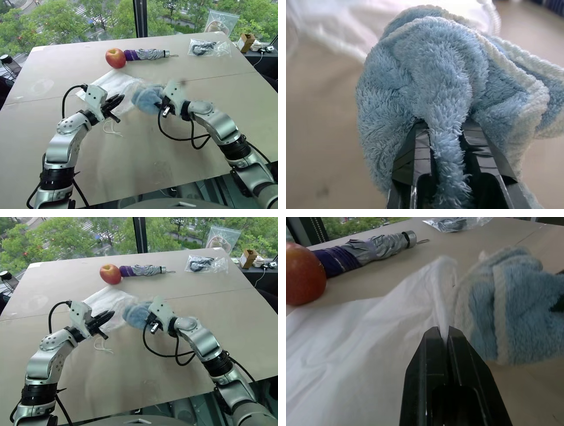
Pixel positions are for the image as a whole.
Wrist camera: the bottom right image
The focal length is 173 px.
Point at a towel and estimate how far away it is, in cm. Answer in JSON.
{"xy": [507, 317], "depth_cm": 11.1}
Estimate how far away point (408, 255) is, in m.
0.377
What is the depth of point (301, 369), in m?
0.159
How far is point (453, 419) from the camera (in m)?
0.062
